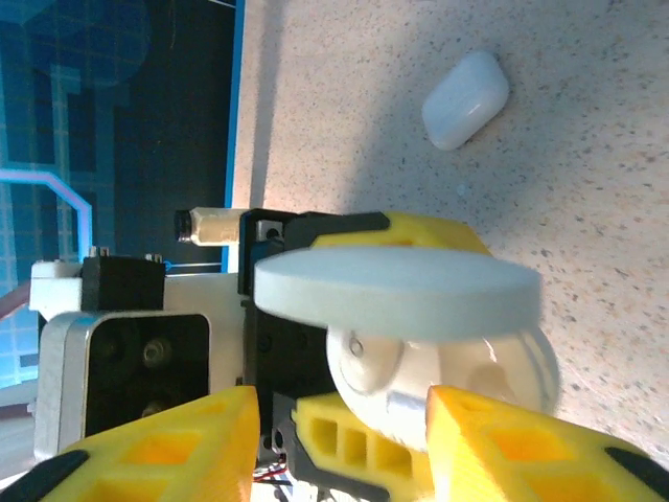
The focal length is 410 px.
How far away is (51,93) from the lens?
557mm

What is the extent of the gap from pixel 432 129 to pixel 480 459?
245mm

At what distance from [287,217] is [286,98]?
0.370 m

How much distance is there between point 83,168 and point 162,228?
0.144 m

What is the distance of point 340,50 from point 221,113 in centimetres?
35.2

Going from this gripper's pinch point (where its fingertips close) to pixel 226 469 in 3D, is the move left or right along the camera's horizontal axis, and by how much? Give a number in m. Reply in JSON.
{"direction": "left", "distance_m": 0.020}

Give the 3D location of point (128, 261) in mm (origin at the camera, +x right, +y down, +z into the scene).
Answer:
(-63, 2, 122)

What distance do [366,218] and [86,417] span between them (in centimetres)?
9.0

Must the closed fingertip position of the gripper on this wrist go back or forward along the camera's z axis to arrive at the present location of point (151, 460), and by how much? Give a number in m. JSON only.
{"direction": "back", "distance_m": 0.021}

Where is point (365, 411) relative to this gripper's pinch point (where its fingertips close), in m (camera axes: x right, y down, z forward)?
(0.006, 0.007, 0.015)

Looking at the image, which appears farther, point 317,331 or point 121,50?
point 121,50

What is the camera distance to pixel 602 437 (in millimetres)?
65

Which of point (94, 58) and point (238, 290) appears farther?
point (94, 58)

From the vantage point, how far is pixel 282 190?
508mm

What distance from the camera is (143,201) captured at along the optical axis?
65.5cm

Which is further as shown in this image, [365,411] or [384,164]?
[384,164]

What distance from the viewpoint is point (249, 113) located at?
59.3 centimetres

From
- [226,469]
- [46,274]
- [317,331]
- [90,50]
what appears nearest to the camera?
[226,469]

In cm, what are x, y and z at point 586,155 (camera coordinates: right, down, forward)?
(13.0, -5.2, 21.1)

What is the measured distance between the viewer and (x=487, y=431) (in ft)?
0.224

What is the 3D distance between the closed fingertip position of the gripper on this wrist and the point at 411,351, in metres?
0.021

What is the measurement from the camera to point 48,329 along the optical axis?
109 mm

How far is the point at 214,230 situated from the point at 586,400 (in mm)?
447

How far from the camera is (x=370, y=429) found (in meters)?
0.115

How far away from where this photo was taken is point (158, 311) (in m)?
0.119

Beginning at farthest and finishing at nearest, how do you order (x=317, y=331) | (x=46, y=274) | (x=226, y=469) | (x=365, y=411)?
(x=317, y=331), (x=46, y=274), (x=365, y=411), (x=226, y=469)

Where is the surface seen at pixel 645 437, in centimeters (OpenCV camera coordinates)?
(14.7, 8.7, 19.3)
